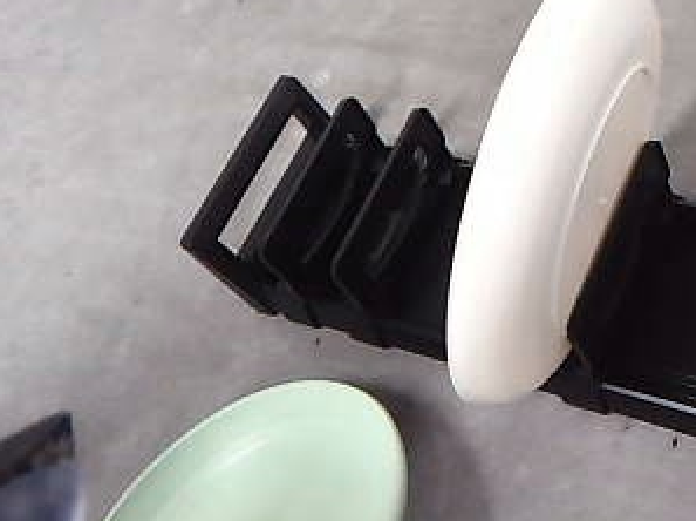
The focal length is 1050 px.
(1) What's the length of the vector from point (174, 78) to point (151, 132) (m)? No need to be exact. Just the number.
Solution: 0.05
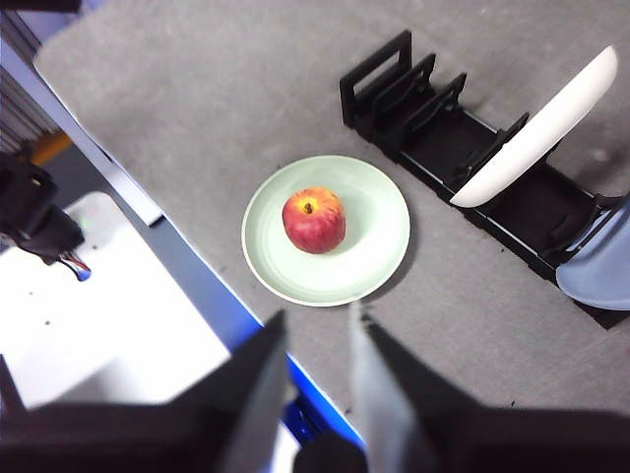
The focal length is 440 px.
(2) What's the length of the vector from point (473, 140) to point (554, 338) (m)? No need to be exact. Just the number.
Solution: 0.26
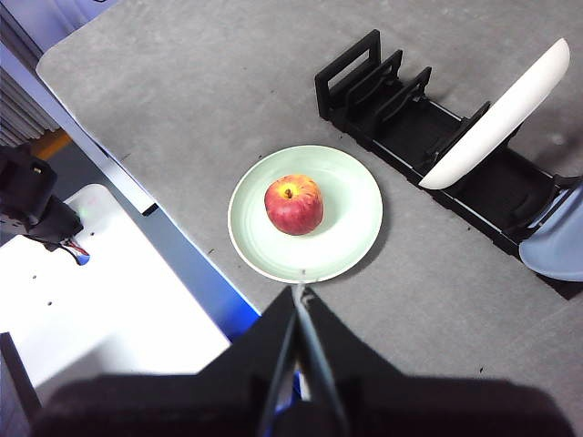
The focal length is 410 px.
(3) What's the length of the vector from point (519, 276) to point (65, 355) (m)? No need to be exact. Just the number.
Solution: 0.55
